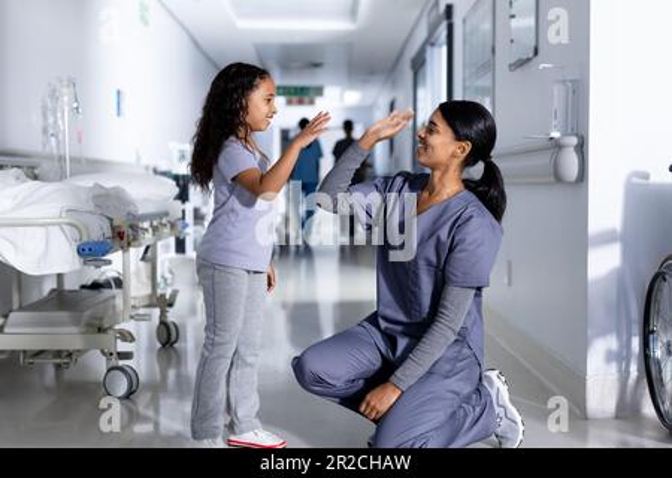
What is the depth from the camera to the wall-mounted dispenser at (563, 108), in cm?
299.0
